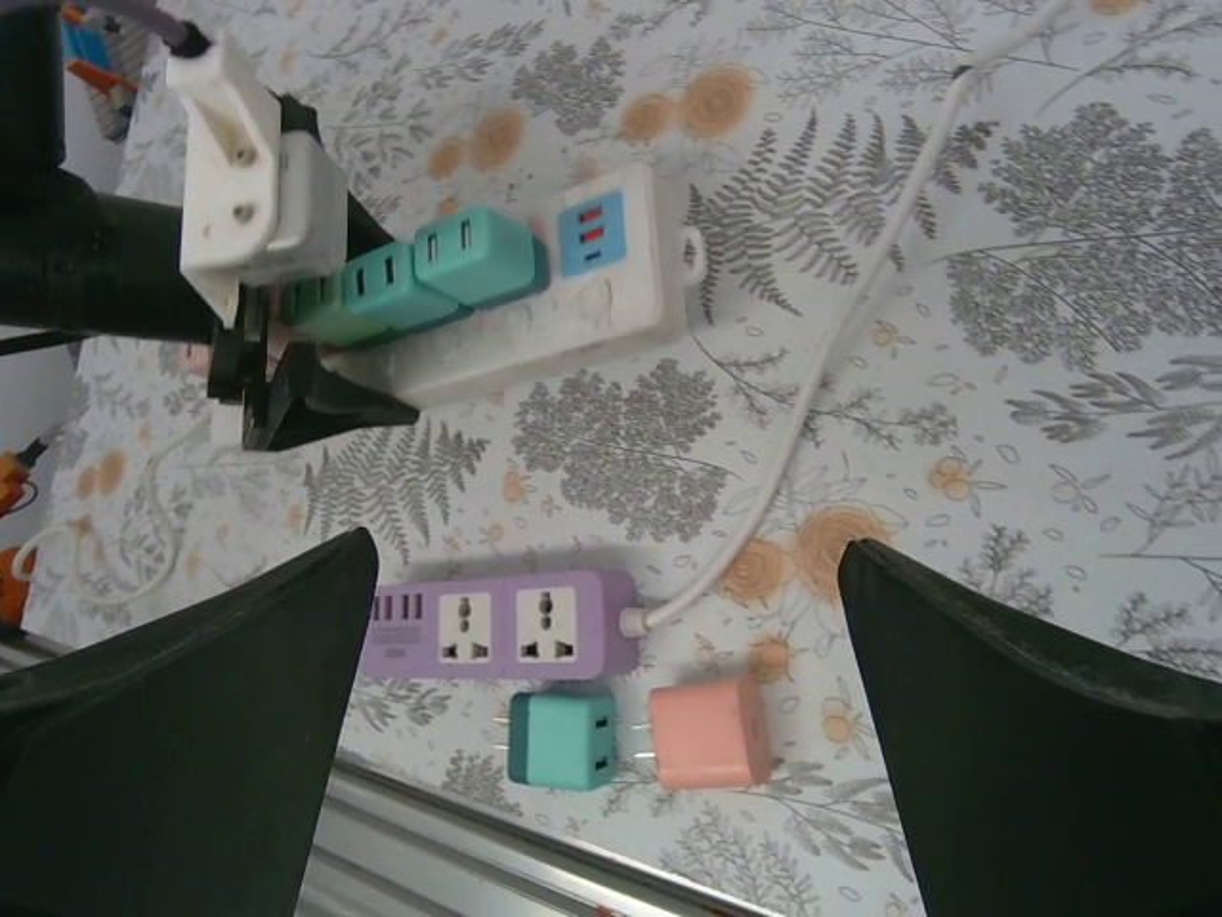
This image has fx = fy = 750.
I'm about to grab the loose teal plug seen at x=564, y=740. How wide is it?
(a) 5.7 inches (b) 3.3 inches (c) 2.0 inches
(c)
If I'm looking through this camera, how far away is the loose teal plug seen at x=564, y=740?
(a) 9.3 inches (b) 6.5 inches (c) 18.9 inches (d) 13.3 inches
(d)
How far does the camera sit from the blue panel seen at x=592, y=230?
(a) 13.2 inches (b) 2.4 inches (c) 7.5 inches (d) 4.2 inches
(a)
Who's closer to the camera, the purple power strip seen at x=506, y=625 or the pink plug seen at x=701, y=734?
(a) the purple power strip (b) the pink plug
(b)
